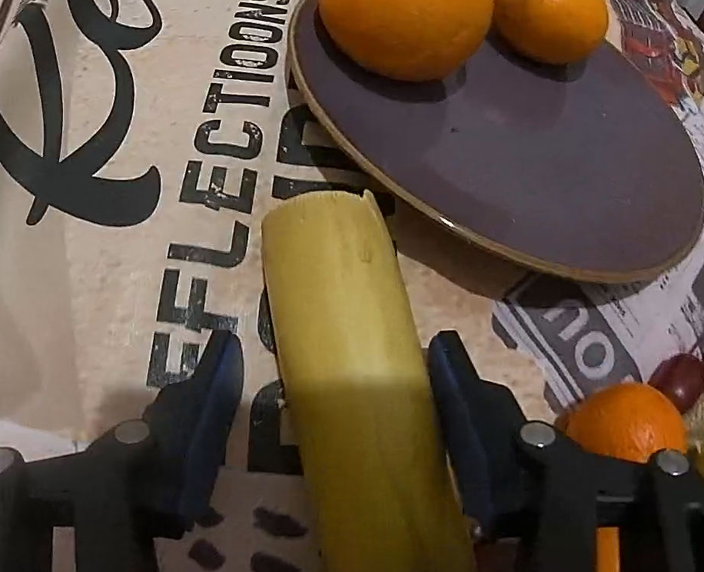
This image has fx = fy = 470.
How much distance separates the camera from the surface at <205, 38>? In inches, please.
6.7 in
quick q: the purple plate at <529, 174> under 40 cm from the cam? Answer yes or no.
yes
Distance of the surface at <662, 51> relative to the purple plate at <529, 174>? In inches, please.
7.8 in
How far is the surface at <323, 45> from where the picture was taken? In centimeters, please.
15.9 cm
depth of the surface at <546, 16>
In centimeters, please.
17.4 cm
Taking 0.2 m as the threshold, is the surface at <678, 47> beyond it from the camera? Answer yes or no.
yes
